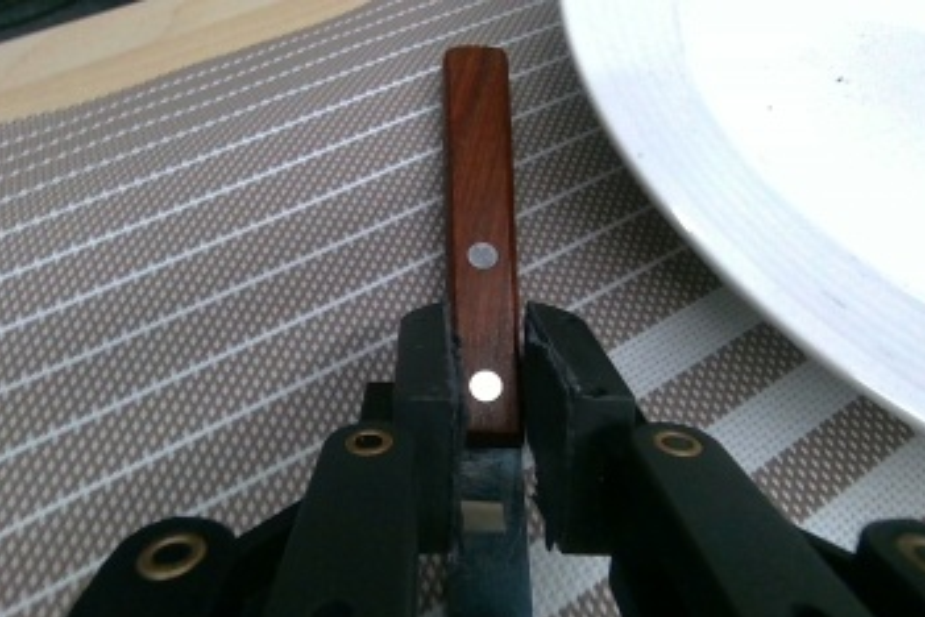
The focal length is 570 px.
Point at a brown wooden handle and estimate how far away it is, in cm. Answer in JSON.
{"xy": [478, 101], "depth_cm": 11.8}
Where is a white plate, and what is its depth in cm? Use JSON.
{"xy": [799, 112], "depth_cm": 14.0}
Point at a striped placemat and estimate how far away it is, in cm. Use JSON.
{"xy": [175, 243], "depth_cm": 12.4}
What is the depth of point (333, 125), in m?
0.141
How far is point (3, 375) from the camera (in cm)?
11.0
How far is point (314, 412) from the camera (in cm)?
11.0
